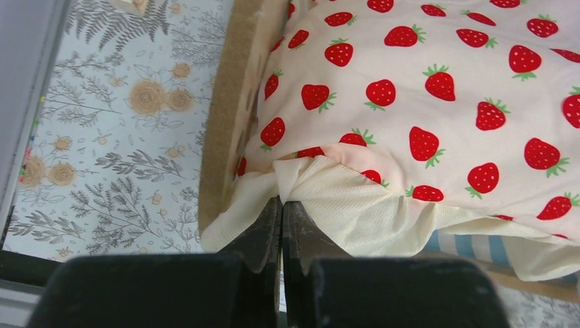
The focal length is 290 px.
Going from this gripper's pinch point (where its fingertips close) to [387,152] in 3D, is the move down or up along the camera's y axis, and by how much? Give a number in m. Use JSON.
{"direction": "up", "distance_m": 0.026}

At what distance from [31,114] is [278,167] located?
0.392 metres

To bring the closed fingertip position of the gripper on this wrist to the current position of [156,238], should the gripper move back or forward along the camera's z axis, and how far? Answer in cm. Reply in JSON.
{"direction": "forward", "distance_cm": 22.0}

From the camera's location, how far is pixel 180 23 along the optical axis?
0.376m

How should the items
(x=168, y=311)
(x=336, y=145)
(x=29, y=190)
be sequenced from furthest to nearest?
(x=29, y=190)
(x=336, y=145)
(x=168, y=311)

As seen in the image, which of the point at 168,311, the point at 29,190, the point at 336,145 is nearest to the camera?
the point at 168,311

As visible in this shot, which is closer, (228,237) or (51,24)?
(228,237)

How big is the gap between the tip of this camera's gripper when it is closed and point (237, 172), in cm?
3.3

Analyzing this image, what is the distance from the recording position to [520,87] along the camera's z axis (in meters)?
0.152

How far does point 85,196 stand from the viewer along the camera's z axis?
0.363 meters

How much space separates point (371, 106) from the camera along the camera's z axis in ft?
0.477

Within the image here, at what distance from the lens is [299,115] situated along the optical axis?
0.492 ft

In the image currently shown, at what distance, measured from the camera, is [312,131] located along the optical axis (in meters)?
0.144

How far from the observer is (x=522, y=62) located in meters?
0.155

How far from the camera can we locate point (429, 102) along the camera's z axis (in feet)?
0.486

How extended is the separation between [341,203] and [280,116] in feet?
0.181

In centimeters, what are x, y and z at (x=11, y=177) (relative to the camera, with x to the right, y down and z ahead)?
(-34.5, 1.2, 35.8)

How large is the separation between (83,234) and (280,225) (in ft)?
1.214

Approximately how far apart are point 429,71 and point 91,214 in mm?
400

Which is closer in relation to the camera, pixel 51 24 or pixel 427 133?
pixel 427 133

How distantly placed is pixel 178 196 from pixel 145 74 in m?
0.160

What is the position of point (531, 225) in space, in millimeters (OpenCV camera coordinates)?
(134, 33, 163)

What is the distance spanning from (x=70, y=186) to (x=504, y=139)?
0.441 meters

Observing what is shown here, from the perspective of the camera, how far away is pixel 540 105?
15.1 cm

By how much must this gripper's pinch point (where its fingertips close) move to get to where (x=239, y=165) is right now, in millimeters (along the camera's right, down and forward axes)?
(-26, -20, 11)

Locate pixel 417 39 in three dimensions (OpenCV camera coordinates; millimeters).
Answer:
(67, -67, 154)

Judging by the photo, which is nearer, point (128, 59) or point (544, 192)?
point (544, 192)
